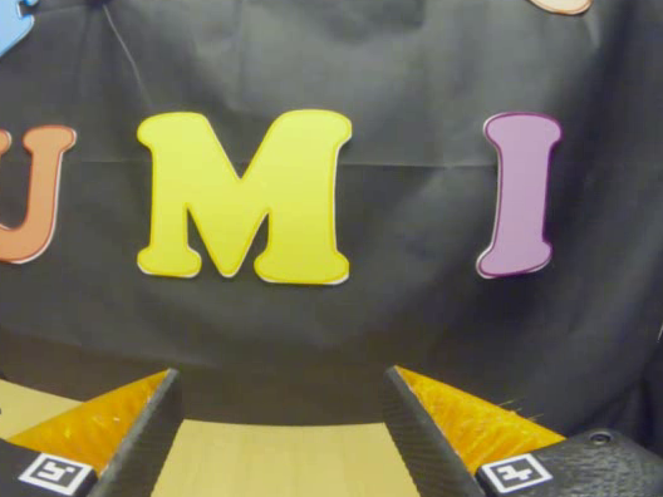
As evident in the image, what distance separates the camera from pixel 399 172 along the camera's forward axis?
0.547 m

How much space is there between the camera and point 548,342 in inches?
24.04

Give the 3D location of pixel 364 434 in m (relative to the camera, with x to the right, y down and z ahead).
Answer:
(0.069, 0.375, 0.668)

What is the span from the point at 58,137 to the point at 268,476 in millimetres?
684

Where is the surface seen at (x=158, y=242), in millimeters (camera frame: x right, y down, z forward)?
(-239, -8, 542)

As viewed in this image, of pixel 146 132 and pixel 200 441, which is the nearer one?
pixel 146 132

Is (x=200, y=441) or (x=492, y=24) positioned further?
(x=200, y=441)

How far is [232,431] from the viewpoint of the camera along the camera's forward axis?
65.8 centimetres

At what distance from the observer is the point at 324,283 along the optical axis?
0.560 m

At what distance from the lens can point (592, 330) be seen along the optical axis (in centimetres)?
61.4

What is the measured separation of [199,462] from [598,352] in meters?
0.718

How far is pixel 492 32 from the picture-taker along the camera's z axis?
52.5 centimetres

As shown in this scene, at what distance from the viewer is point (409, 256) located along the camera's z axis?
0.562m

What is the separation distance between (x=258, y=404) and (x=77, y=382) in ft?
1.083

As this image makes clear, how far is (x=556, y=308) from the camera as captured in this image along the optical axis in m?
0.600

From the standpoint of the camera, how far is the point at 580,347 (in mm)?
619

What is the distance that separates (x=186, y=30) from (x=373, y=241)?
44.2 cm

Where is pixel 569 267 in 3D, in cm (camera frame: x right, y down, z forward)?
(38.6, 3.9, 59.0)

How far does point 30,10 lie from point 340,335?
2.765 ft

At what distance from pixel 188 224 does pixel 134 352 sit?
24.7 cm
